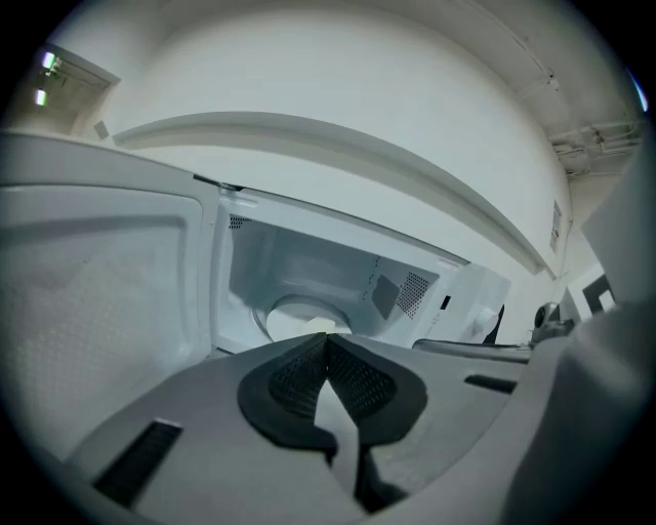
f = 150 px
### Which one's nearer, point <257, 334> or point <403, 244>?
point <403, 244>

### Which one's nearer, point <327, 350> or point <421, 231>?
point <327, 350>

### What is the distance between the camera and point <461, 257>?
175 millimetres

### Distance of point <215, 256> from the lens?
161 millimetres

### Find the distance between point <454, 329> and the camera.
174 millimetres

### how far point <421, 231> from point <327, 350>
159 millimetres

